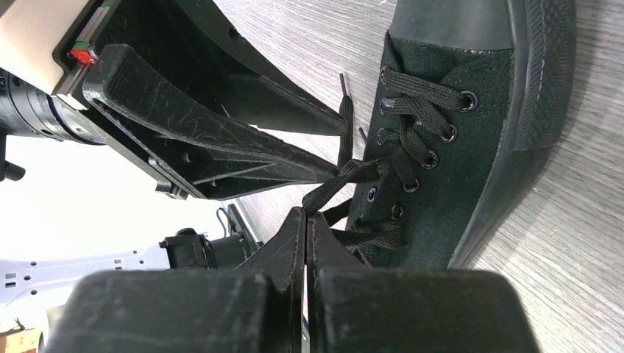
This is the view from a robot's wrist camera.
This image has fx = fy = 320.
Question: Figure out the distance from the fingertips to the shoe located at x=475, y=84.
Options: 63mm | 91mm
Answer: 91mm

